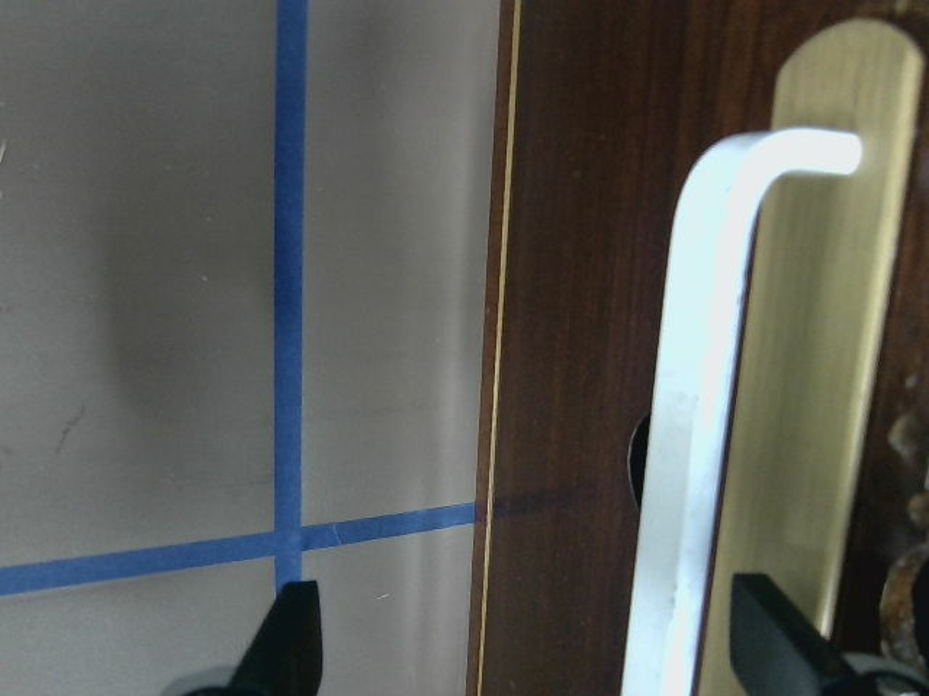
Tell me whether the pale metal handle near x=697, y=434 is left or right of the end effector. right
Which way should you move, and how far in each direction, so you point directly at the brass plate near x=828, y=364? right 2.2 inches, up 2.3 inches
